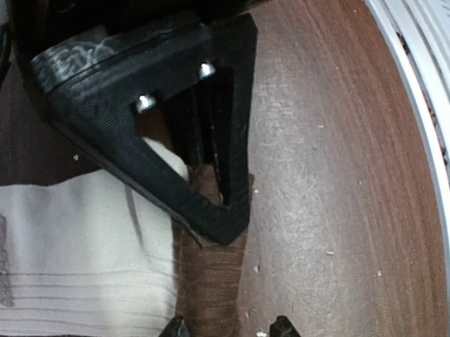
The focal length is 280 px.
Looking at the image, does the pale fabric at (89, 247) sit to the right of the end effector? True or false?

False

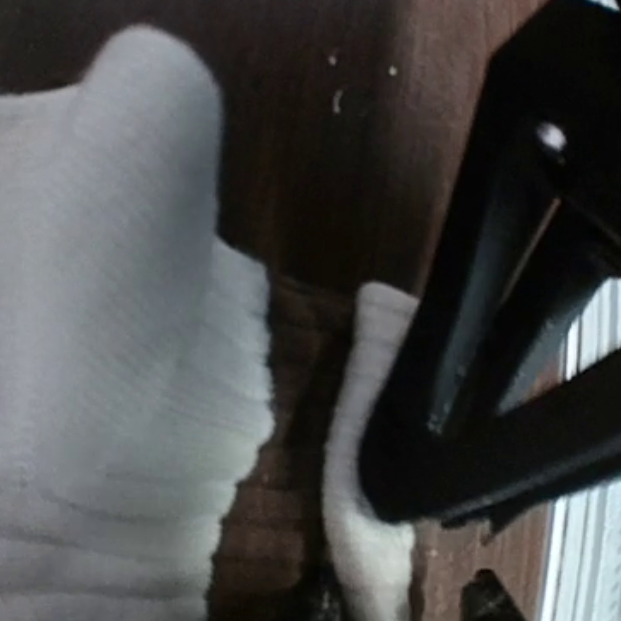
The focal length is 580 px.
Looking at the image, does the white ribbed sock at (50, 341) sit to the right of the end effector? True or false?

False

